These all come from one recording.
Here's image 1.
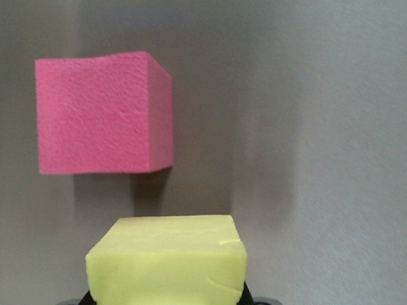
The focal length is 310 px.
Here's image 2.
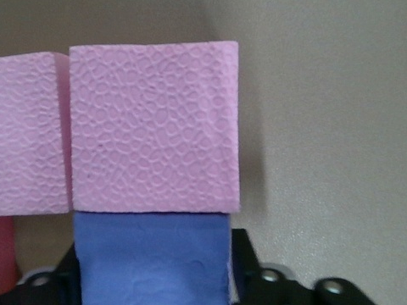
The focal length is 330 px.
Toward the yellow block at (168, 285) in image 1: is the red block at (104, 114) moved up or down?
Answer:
Down
